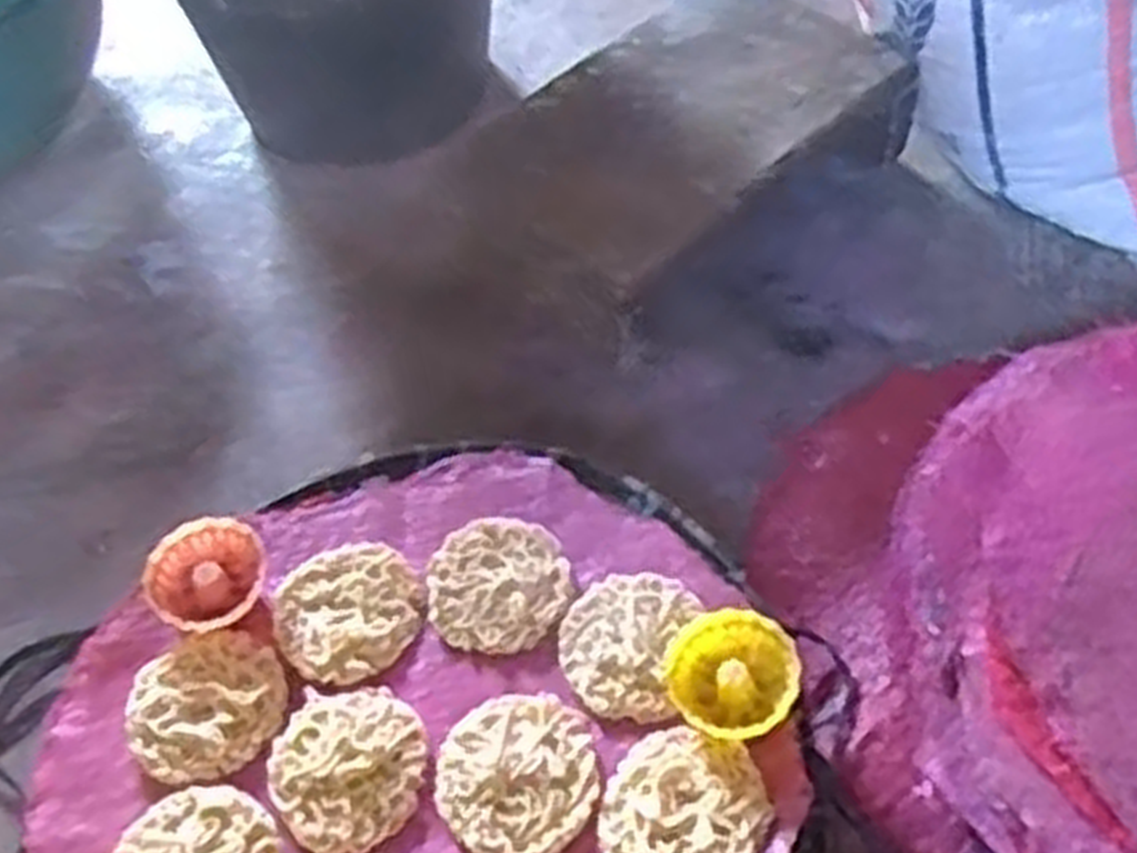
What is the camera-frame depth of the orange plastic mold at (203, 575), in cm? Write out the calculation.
Opposite edges: (141, 576), (265, 576)
Real size parallel to the image plane ≈ 6.6 cm
Apparent size = 265 − 141 = 124 px
Focal length ≈ 1260 px
Distance = focal length × real size / apparent size = 1260 × 6.6 / 124 = 67.1 cm
